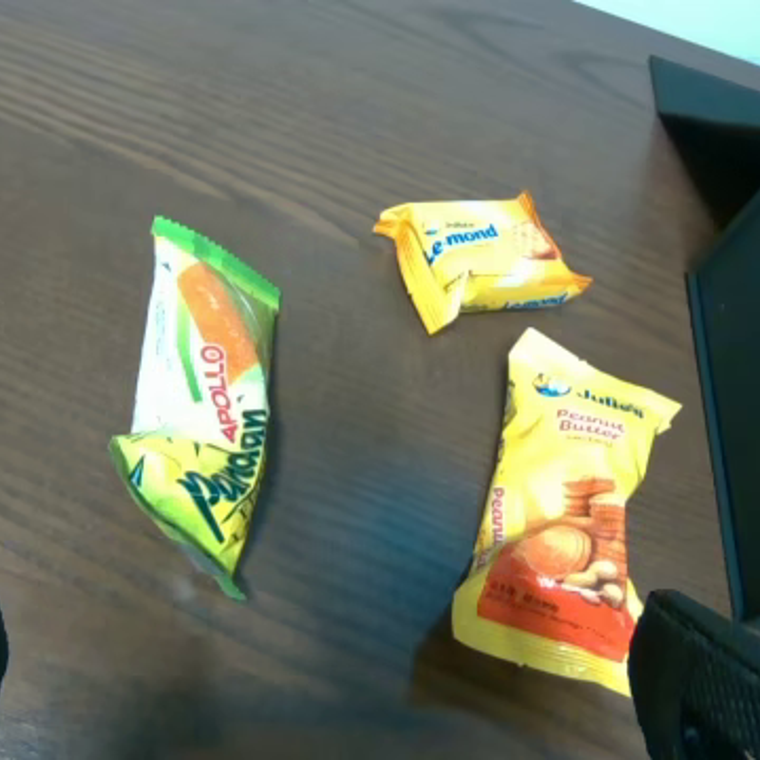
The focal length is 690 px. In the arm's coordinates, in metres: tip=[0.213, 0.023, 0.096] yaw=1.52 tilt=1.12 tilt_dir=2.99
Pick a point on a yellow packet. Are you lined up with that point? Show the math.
Yellow packet: pixel (545, 598)
Going straight down, the gripper lands at: (224, 752)
Gap right in the image ~ 0.088 m
Gap up in the image ~ 0.039 m
Image right, in the arm's axes = (cos(yaw), sin(yaw)) = (cos(1.52), sin(1.52)) = (0.051, 0.999)
Image up, in the arm's axes = (-sin(yaw), cos(yaw)) = (-0.999, 0.051)
Move = gap right * image right + gap up * image up = 0.088 * (0.051, 0.999) + 0.039 * (-0.999, 0.051) = (-0.034, 0.090) m
Target = tip + move = (0.213, 0.023) + (-0.034, 0.090) = (0.179, 0.113) m
Distance to move = sqrt((-0.034)**2 + 0.090**2) = 0.096 m
Lined up (within 0.02 m)? 0.096 >= 0.02, so no
